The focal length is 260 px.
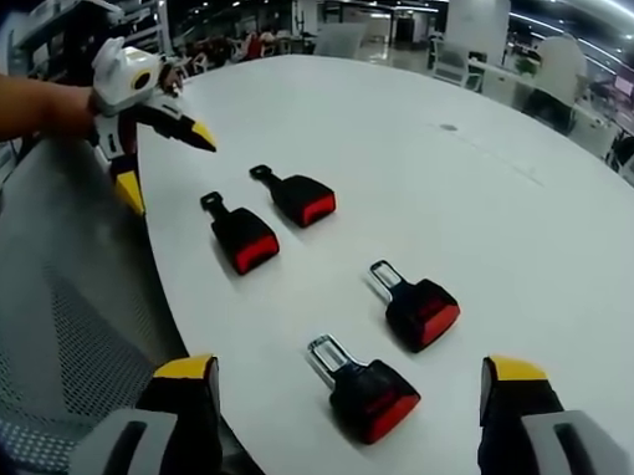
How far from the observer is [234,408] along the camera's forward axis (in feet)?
0.546

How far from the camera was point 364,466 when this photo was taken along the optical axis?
0.131m

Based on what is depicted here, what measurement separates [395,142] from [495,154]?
25.3cm

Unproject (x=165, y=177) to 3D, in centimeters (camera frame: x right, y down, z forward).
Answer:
(-27.7, -11.2, 41.7)

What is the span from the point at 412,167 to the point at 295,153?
19.8cm

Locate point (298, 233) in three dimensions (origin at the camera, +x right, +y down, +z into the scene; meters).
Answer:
(-0.021, -0.005, 0.304)

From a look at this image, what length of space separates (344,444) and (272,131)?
513 millimetres

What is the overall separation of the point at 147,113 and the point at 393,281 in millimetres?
346

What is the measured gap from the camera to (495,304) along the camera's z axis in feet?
0.727

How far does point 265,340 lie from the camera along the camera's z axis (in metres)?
0.210

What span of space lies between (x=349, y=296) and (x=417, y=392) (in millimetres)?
109

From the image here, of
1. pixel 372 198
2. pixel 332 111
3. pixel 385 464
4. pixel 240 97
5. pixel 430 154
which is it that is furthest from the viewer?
pixel 240 97

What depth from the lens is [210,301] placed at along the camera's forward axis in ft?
0.787

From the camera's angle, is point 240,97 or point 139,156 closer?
point 139,156

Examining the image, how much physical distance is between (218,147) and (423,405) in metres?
0.512

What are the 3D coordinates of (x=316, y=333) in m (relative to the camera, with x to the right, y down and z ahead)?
(-0.001, 0.082, 0.214)

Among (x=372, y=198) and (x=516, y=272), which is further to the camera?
(x=372, y=198)

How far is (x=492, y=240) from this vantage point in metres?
0.289

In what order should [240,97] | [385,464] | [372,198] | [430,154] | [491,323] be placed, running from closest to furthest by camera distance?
1. [385,464]
2. [491,323]
3. [372,198]
4. [430,154]
5. [240,97]

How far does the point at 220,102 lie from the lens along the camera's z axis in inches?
27.25

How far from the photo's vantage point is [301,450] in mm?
143

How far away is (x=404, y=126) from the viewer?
52.6 cm

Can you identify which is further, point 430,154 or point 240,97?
point 240,97
